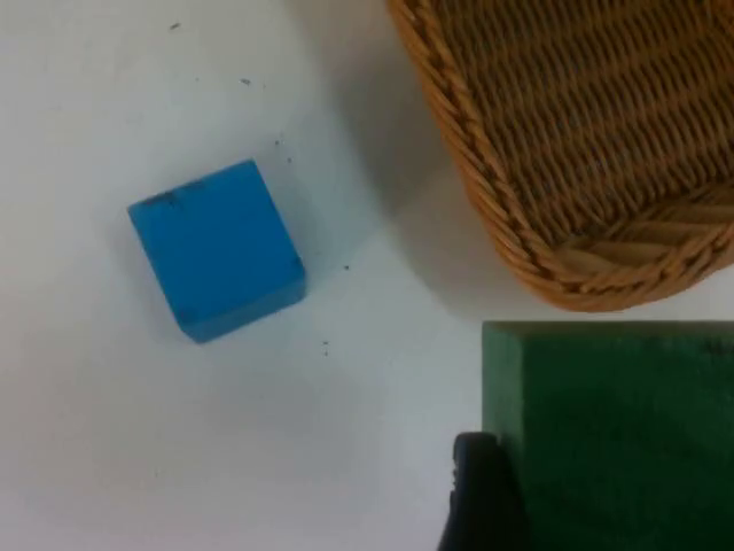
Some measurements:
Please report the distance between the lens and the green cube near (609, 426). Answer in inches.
3.7 in
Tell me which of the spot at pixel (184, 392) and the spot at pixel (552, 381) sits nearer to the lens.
The spot at pixel (552, 381)
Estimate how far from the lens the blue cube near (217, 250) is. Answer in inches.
10.1 in
